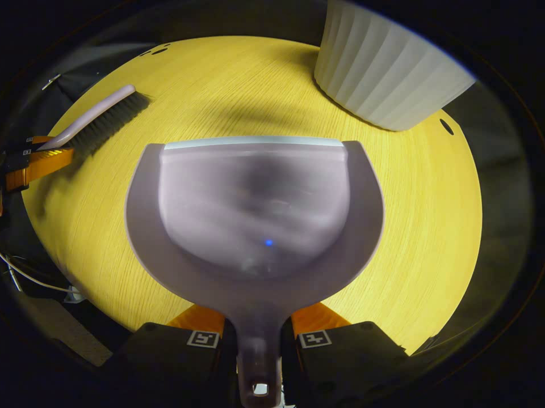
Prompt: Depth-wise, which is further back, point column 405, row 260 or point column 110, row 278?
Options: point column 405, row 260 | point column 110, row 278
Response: point column 405, row 260

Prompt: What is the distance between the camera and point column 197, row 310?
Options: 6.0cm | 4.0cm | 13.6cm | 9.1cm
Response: 9.1cm

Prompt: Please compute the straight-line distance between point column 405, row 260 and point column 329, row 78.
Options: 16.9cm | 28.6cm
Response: 28.6cm

